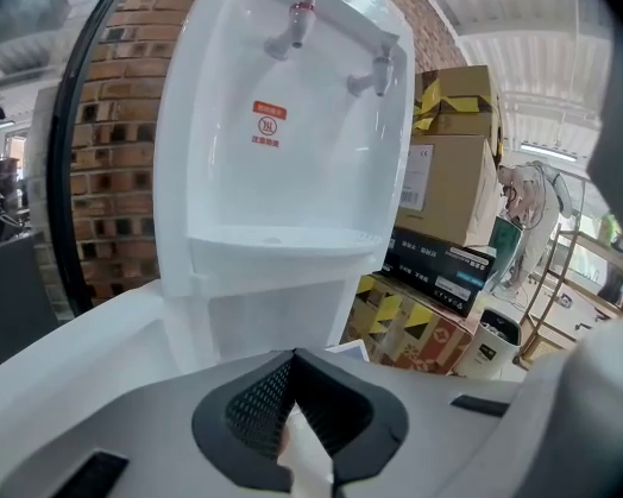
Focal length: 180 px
**Say whether the spot at [271, 256] is located less than 200 mm from the camera that shot this. Return a boolean.**
true

**Depth reading at the spot at [213, 99], in mm? Just the number.**
114

**The spot at [369, 176] farther than the spot at [269, 131] by, in mm? Just the number.**
84

**Tell me if the spot at [301, 105] is beyond 100 mm from the camera. Return a boolean.**
true

**If I'm looking through this camera, how far away is the spot at [222, 150], in mm? Just the number.**
137

**How far away does the spot at [440, 345] sit from the point where this was shot, in mm? Just the number.**
335

**Using depth, how far is the spot at [213, 99] from the spot at [369, 176], in mm? Just the number.**
205

